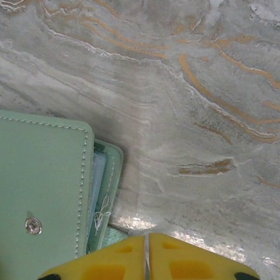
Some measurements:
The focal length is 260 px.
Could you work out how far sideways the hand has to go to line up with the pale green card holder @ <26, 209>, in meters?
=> Left by 0.055 m.
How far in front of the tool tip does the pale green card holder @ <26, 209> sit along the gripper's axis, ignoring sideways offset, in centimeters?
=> Approximately 2.4 cm.
